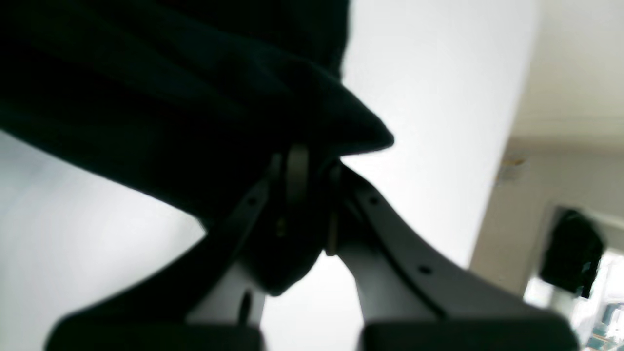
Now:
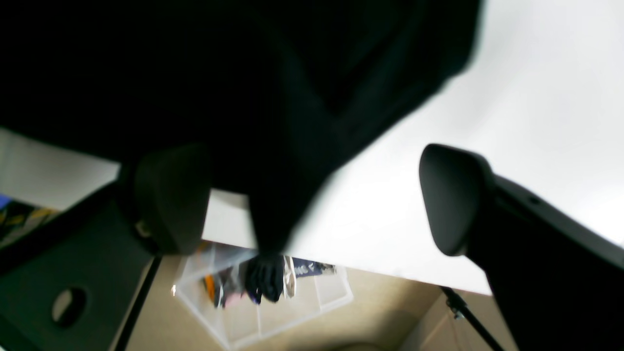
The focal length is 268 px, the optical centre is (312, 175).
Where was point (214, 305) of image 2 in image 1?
out of view
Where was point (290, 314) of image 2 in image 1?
out of view
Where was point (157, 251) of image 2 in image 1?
on the gripper
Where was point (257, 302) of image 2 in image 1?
out of view
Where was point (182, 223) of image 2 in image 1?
on the gripper
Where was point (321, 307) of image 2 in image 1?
out of view
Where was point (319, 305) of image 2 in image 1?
out of view
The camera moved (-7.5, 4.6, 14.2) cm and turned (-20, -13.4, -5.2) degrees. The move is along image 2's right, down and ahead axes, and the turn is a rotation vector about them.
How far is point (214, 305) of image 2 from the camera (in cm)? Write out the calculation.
Same point in image 1: out of view, so can't triangulate
Depth by eye ≈ 95.9 cm
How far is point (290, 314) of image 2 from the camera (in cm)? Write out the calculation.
Same point in image 1: out of view, so can't triangulate
Depth by eye ≈ 103.6 cm
